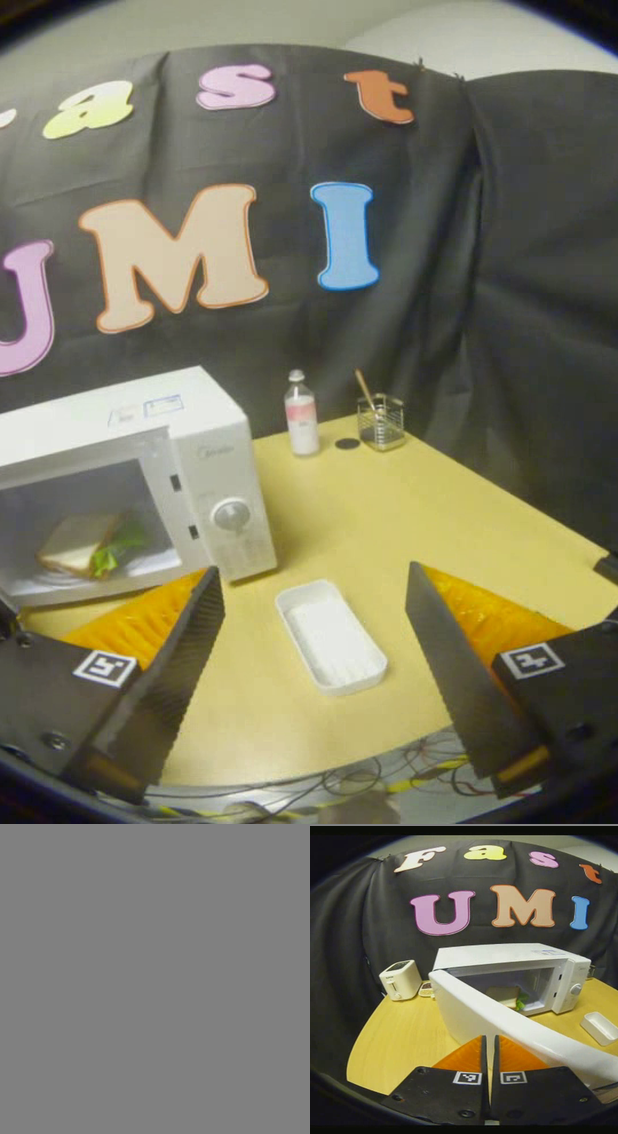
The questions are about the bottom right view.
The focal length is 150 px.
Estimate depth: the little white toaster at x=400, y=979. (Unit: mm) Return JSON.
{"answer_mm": 580}
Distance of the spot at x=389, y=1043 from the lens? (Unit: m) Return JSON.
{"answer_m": 0.372}
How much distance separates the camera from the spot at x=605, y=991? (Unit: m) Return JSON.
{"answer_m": 0.490}
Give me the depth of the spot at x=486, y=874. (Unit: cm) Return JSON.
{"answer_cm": 58.0}
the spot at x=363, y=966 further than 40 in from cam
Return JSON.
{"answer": false}
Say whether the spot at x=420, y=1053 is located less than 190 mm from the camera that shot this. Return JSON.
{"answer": false}
